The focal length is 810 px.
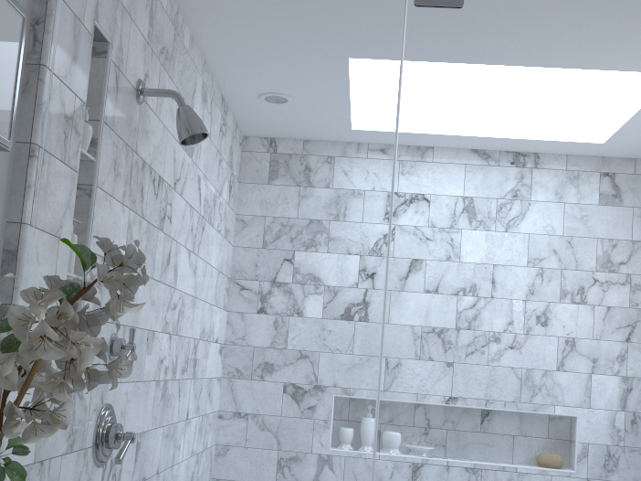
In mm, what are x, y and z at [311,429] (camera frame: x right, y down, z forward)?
(-62, 1340, 5696)

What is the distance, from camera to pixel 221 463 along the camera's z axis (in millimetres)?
5690

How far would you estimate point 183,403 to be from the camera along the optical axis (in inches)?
209

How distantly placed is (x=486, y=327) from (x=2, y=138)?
497 cm

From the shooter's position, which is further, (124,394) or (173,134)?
(173,134)

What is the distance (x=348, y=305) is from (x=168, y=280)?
4.77 feet

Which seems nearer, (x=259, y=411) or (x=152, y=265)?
(x=152, y=265)

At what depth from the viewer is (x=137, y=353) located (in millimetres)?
4987

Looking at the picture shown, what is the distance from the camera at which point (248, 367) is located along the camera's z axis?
605cm

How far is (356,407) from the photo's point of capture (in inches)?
229

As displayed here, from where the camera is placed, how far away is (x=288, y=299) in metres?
6.30

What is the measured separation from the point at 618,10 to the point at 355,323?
2856mm

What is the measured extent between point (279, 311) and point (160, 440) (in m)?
1.64

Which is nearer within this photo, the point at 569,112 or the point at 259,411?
the point at 259,411

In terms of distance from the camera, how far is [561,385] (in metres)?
5.64

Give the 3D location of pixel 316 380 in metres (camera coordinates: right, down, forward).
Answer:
(-0.03, 1.03, 5.89)

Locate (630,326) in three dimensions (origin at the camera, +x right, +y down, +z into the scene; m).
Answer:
(2.22, 0.61, 5.84)

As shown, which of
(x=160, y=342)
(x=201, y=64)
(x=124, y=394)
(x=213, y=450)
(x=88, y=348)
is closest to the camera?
(x=88, y=348)

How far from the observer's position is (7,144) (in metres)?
1.38

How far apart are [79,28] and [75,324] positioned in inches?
194

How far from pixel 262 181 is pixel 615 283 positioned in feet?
9.56

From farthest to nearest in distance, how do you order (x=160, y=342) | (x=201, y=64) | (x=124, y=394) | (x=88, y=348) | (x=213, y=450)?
(x=201, y=64)
(x=213, y=450)
(x=160, y=342)
(x=124, y=394)
(x=88, y=348)

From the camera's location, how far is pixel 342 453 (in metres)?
5.56
